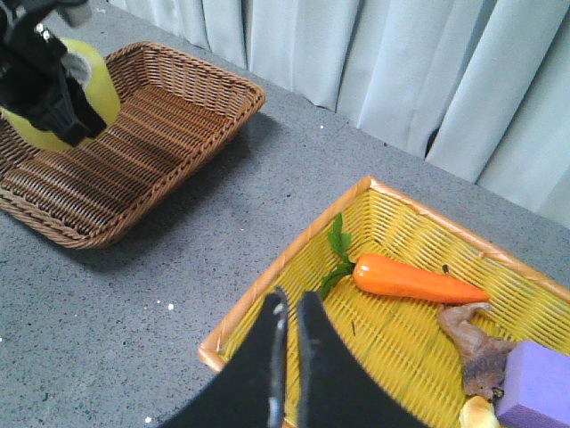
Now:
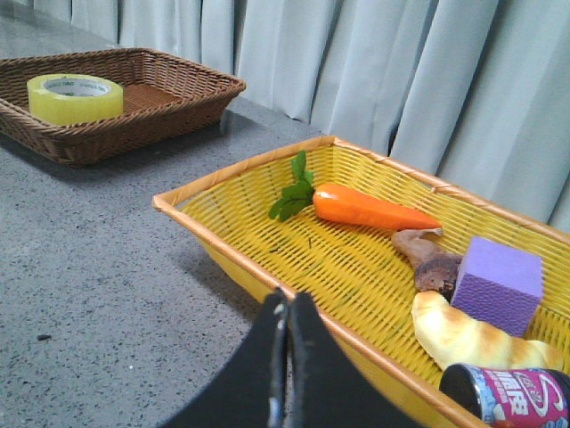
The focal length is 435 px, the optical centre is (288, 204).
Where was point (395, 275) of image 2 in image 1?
[441, 362]
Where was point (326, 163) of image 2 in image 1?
[363, 211]
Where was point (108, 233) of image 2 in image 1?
[154, 346]
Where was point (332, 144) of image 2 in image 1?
[369, 189]
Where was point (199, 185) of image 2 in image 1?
[240, 310]
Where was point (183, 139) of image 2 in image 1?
[205, 172]
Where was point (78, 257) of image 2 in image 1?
[133, 388]
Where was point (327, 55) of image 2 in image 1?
[354, 40]
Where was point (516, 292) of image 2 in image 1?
out of view
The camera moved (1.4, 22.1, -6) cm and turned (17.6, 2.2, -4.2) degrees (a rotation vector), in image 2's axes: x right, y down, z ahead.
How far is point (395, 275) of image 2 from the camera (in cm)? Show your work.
Same point in image 1: (441, 362)
Lens distortion: small
Corrected for the turn = (441, 362) rotated by (-17.6, -2.2, 4.2) degrees = (430, 548)
Disparity in y = 548 - 275 = 273 px
Pixels from centre = 548 - 204 = 344 px
Depth = (focal length × move down - pixels from centre × move ahead) / disparity = (435 × 22.1 - 344 × (-6)) / 273 = (9613.5 - (-2064)) / 273 = 11677.5 / 273 = 42.8 cm
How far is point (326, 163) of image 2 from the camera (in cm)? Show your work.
Same point in image 1: (363, 211)
Lens distortion: small
Corrected for the turn = (363, 211) rotated by (-17.6, -2.2, 4.2) degrees = (344, 354)
Disparity in y = 354 - 163 = 191 px
Pixels from centre = 354 - 204 = 150 px
Depth = (focal length × move down - pixels from centre × move ahead) / disparity = (435 × 22.1 - 150 × (-6)) / 191 = (9613.5 - (-900)) / 191 = 10513.5 / 191 = 55.0 cm
